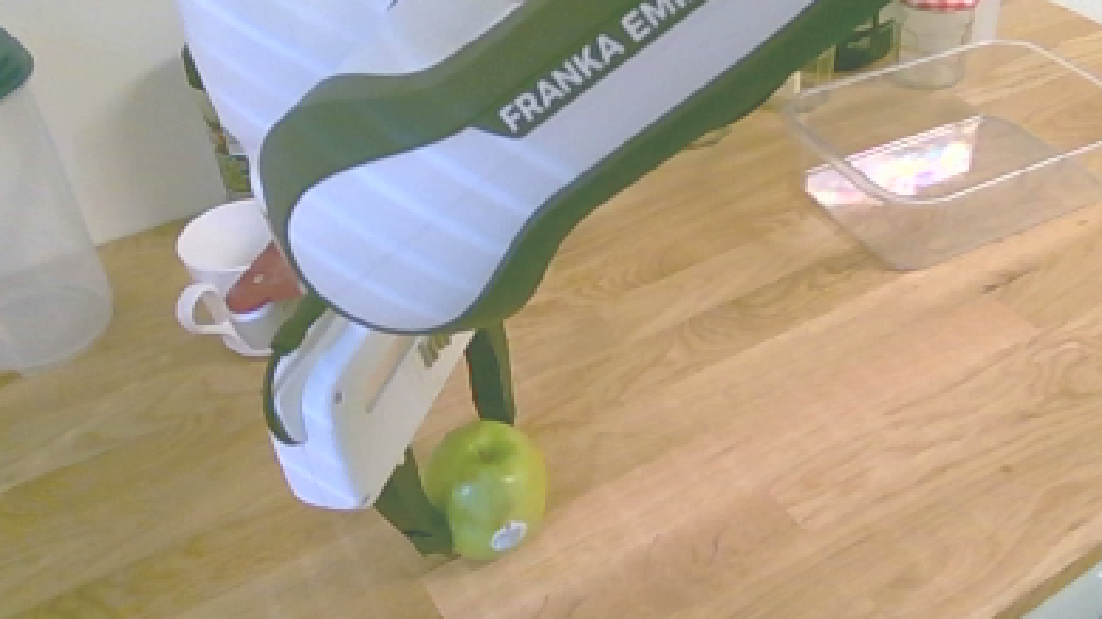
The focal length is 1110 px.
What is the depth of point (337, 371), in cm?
47.3
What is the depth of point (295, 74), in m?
0.42
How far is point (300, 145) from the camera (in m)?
0.34
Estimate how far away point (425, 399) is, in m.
0.54
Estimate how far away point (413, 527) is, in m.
0.59
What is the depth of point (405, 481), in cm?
54.7
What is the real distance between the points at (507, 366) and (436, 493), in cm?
9.4
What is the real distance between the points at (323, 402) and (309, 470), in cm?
4.1
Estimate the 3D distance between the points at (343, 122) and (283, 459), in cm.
21.3
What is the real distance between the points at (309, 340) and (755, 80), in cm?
25.9
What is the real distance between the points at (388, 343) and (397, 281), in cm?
17.0
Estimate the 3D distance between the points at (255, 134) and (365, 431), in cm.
14.0
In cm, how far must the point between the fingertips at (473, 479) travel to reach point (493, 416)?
4.1
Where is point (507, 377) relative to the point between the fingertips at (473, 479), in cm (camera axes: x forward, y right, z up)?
0.7, 1.8, 5.8
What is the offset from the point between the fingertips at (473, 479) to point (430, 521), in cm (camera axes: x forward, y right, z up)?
-6.0, -1.1, -1.0
